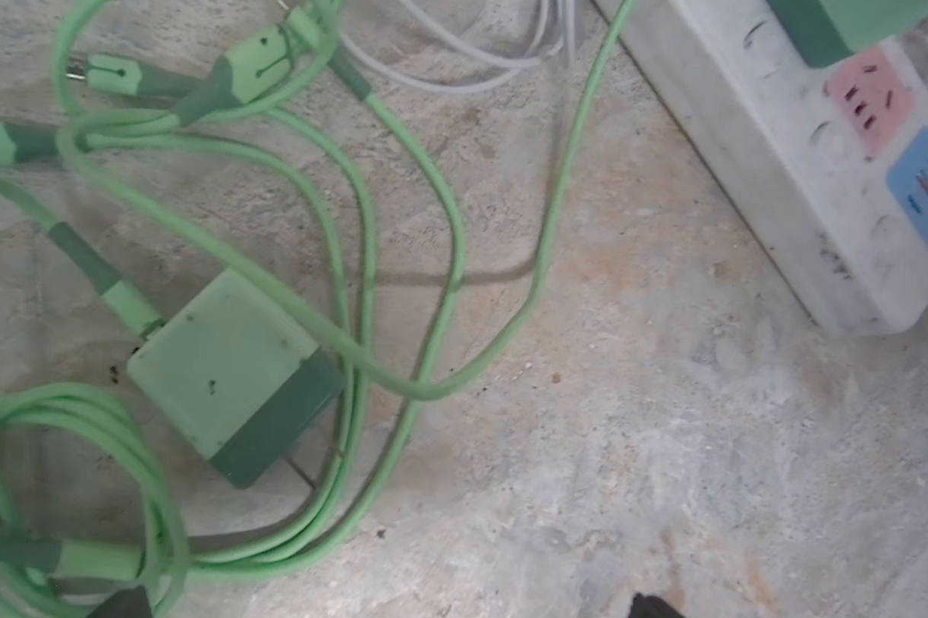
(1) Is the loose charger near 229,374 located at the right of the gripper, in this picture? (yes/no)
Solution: No.
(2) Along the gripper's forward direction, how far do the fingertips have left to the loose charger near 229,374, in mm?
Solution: The approach depth from the fingertips to the loose charger near 229,374 is about 55 mm.
